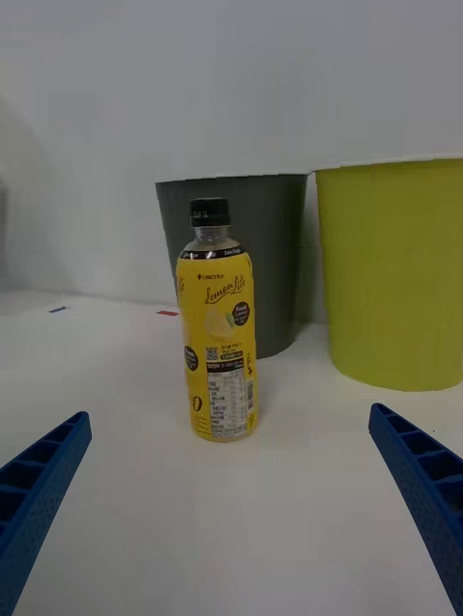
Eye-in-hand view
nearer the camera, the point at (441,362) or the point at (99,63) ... point at (441,362)
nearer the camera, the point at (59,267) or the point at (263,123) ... point at (263,123)
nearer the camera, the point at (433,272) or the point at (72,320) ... point at (433,272)
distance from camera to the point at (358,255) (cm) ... 37.8
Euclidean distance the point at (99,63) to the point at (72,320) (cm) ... 45.2
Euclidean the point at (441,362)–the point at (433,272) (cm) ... 10.0
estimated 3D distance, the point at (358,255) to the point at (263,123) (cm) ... 28.6
